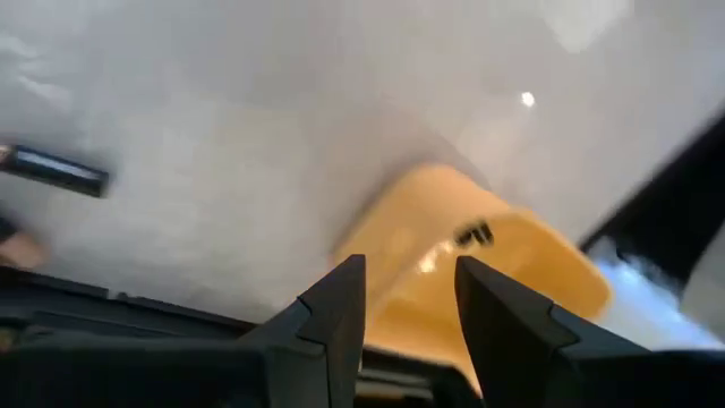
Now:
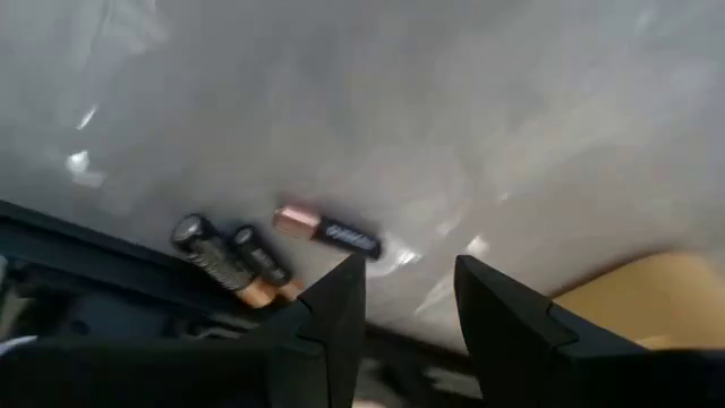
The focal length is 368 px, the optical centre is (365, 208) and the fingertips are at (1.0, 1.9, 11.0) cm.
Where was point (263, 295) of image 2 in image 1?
out of view
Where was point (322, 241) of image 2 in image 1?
[20, 173]
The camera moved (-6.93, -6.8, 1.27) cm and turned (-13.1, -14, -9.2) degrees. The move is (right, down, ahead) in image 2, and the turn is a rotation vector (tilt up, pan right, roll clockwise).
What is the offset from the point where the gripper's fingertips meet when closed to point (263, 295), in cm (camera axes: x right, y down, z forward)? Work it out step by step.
Match in image 1: out of view, so can't triangulate
Estimated depth ≈ 15.3 cm
Right of the camera = (x - centre x) * depth / focal length = (263 - 365) * 15.3 / 368 = -4.2 cm
Down from the camera = (y - centre y) * depth / focal length = (295 - 208) * 15.3 / 368 = 3.6 cm
From the fingertips = (right, down, depth) - fingertips = (-4.2, 3.6, 15.3) - (1.0, 1.9, 11.0) = (-5.2, 1.7, 4.3) cm
Between the fingers? no
